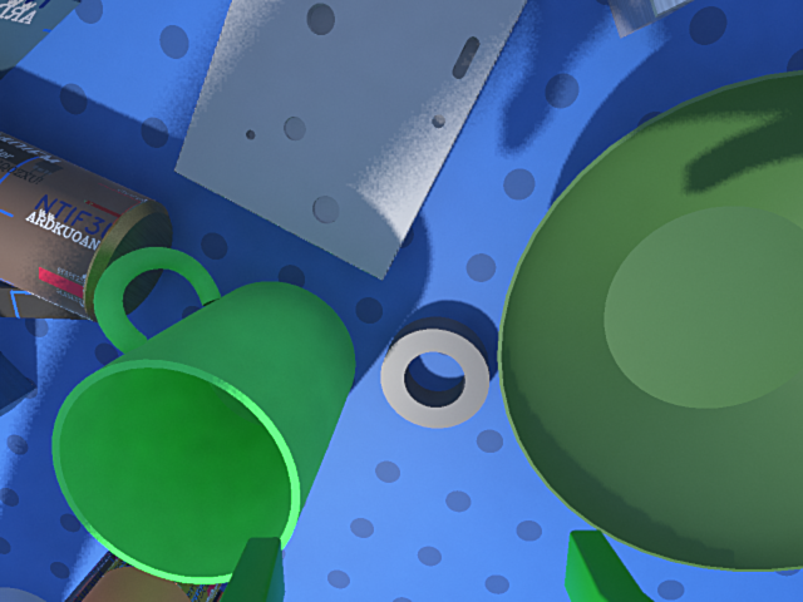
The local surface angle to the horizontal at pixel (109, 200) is 70 deg.
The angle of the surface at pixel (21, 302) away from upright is 90 deg.
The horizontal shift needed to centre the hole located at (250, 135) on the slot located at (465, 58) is 104 millimetres.
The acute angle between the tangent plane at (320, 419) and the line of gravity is 2 deg.
